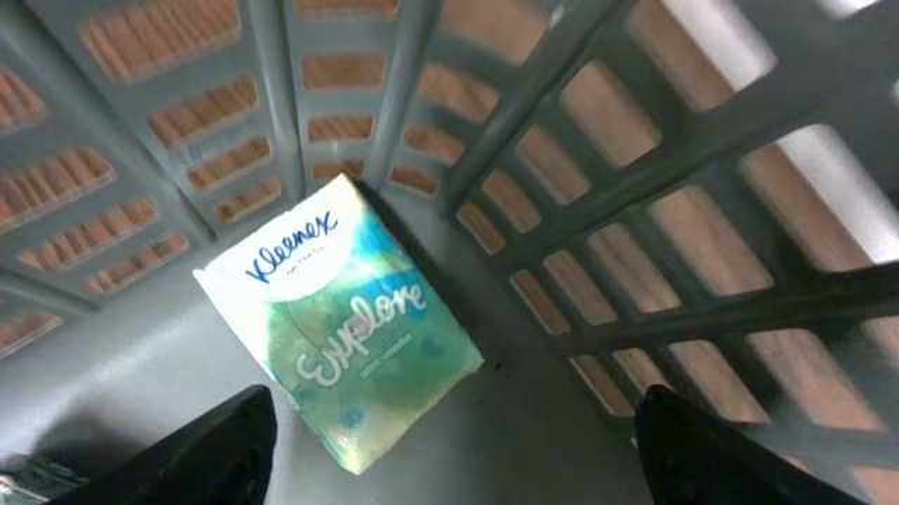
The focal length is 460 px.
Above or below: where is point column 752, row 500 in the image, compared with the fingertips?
below

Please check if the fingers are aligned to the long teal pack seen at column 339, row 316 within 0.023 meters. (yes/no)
no

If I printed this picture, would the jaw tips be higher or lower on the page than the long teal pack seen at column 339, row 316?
lower

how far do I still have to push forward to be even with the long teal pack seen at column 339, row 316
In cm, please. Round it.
approx. 4 centimeters

